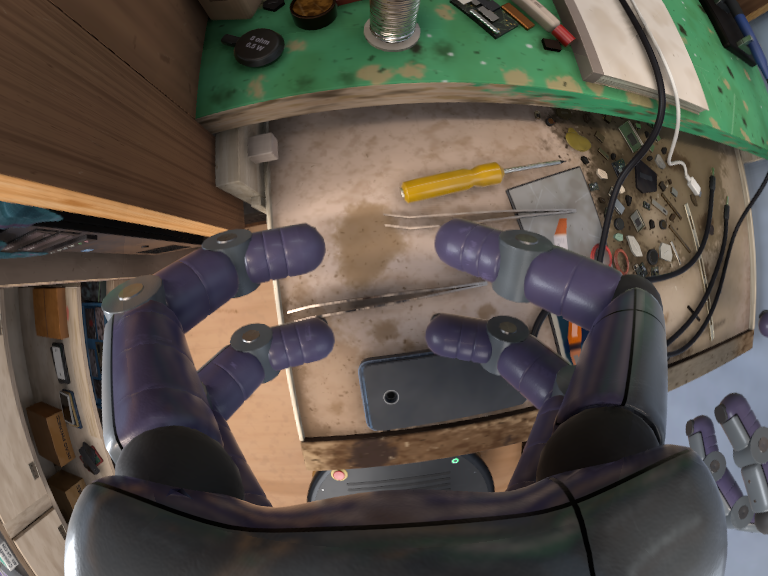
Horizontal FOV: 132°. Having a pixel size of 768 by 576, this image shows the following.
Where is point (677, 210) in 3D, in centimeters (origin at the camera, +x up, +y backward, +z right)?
(7.3, -22.1, 27.7)

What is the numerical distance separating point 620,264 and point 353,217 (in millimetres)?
213

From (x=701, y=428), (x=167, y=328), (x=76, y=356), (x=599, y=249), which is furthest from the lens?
(x=76, y=356)

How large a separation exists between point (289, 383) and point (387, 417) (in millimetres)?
69

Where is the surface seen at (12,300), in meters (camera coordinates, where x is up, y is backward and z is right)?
(-0.046, -0.666, -1.372)

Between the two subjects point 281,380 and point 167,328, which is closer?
point 167,328

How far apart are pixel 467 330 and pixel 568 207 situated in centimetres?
15.0

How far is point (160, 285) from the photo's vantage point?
0.079 m

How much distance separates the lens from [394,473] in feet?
2.751

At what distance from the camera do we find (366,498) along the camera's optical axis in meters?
0.035

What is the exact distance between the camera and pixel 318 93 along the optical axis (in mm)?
142

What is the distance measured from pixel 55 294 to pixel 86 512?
117.2 cm

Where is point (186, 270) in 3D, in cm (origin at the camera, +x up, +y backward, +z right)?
(0.5, -8.9, -6.0)

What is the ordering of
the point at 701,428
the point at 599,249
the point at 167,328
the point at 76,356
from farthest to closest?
the point at 76,356, the point at 599,249, the point at 701,428, the point at 167,328

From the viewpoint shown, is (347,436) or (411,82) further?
(347,436)

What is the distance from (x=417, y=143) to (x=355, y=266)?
0.094 m

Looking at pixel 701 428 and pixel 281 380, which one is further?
pixel 281 380

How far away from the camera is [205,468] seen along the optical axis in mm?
39

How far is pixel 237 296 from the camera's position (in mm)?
110

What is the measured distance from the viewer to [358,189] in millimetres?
212

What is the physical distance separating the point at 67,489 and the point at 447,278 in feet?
4.808

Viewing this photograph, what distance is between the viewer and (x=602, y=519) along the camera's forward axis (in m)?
0.025

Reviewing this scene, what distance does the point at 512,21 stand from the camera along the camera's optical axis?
13.7 cm
